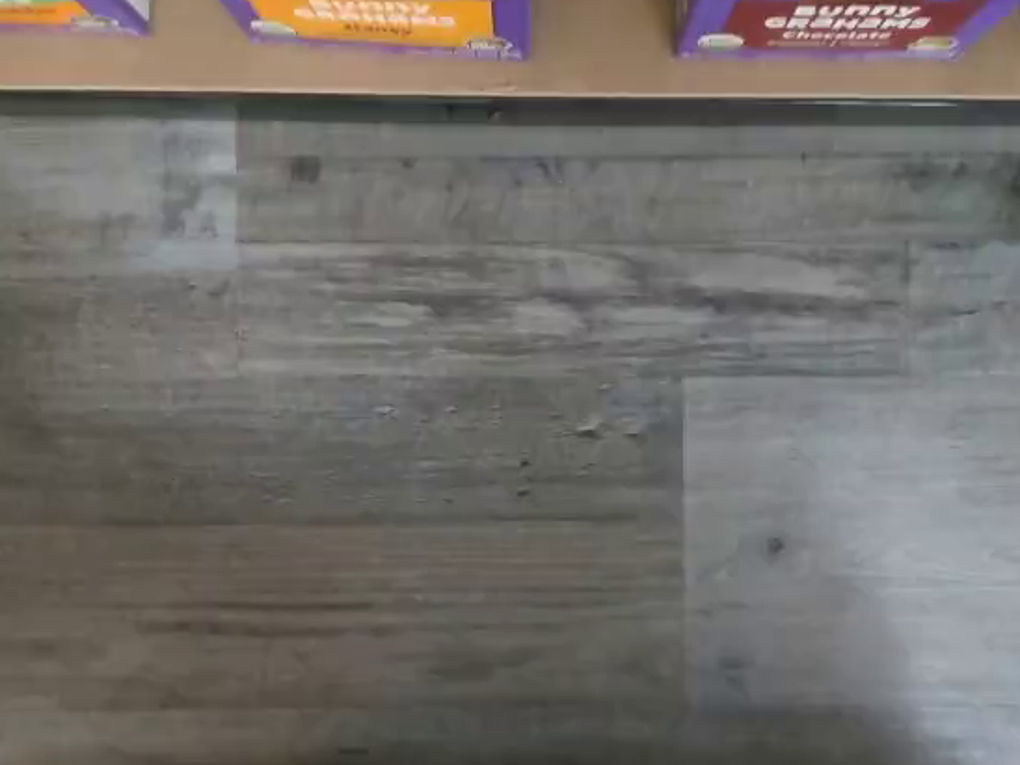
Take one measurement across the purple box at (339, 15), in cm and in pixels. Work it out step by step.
Real span ≈ 13.6 cm
Edge pixels: (233, 15), (531, 15)
Apparent span = 531 - 233 = 298 px
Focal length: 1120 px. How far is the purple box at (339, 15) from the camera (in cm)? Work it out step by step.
Depth = focal length * real span / apparent span = 1120 * 13.6 / 298 = 51.1 cm
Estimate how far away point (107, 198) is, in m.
0.62
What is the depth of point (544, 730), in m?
0.63
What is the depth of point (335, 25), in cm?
51.2
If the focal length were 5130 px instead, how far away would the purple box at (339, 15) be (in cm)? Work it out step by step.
Depth = focal length * real span / apparent span = 5130 * 13.6 / 298 = 234.1 cm
